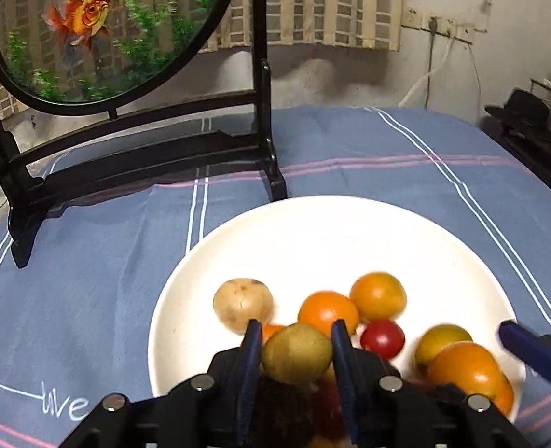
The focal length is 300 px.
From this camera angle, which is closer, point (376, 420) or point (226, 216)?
point (376, 420)

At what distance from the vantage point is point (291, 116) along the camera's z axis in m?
0.481

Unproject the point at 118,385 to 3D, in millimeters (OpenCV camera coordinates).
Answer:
(-115, 111, 167)

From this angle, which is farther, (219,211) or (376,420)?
(219,211)

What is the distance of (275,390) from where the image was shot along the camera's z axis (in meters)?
0.110

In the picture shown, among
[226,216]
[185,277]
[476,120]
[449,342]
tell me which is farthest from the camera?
[476,120]

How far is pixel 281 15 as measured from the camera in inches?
27.03

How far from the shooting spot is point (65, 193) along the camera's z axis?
31.3 cm

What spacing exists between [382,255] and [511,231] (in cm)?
17.2

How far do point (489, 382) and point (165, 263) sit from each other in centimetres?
25.5

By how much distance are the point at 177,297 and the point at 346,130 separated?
0.350 m

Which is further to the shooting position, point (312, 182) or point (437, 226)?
point (312, 182)

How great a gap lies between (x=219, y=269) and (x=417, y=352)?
0.505 feet

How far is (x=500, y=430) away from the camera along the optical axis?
0.141ft

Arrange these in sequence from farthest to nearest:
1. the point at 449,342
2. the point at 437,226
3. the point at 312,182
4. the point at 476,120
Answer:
the point at 476,120 → the point at 312,182 → the point at 437,226 → the point at 449,342

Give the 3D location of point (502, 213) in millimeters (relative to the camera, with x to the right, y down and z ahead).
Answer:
(268, -20, 276)

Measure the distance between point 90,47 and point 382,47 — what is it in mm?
797

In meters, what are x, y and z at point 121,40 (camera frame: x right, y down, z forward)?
(-0.161, -0.193, 0.234)

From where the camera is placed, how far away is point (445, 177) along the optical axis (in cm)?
32.5

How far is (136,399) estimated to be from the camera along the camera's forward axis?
0.524 ft

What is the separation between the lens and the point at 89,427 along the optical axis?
5.2 centimetres

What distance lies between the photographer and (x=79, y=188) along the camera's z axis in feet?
1.035

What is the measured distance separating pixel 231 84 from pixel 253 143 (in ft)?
2.162
